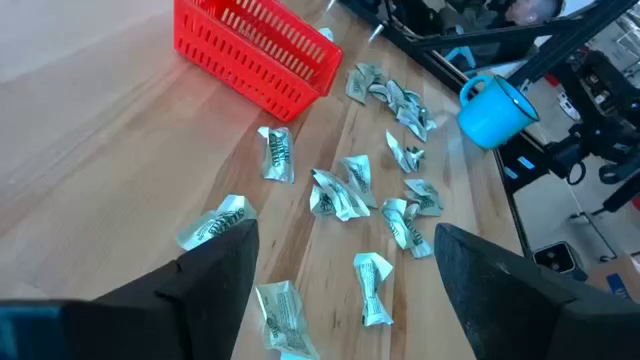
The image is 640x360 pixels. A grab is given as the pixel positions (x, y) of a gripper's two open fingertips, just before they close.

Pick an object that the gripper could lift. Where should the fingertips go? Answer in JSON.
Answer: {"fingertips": [[292, 205], [372, 220]]}

